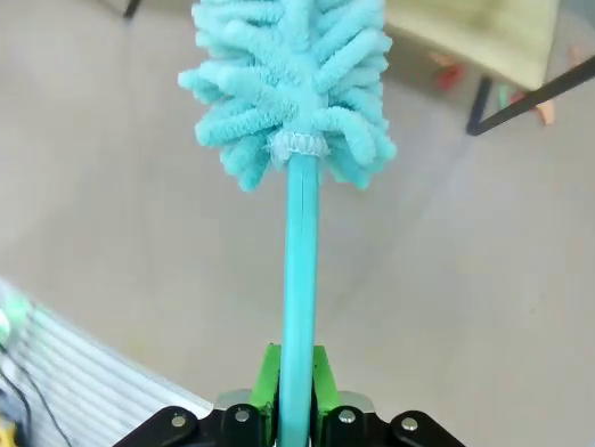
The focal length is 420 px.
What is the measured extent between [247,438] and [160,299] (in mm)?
391

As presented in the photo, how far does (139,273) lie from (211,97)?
366mm

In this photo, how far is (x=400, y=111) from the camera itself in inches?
14.95

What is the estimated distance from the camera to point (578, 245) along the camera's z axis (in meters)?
0.350

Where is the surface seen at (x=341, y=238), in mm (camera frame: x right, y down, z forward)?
(43, 15, 402)

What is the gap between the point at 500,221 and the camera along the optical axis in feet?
1.203

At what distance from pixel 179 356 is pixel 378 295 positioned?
23.9cm

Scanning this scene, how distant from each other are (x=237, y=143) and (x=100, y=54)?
0.419 m

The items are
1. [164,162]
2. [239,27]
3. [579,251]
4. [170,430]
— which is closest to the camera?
[170,430]

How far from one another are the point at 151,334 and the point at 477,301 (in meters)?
0.364

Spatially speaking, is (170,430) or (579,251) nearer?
(170,430)

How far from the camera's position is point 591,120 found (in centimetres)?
33.5

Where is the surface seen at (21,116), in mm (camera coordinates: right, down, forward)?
(-382, -157, 479)

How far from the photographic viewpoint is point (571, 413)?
360mm

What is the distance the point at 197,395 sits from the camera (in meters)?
0.452

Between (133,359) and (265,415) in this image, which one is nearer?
(265,415)

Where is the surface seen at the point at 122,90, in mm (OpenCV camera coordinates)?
(-201, -158, 440)

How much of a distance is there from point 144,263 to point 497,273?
379 mm

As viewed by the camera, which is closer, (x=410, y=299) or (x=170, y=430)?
(x=170, y=430)

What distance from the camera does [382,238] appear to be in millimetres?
393

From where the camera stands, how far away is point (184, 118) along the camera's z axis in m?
0.426

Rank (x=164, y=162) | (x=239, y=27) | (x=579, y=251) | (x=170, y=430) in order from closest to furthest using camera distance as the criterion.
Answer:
(x=170, y=430) → (x=239, y=27) → (x=579, y=251) → (x=164, y=162)

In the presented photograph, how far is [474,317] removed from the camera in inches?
14.92
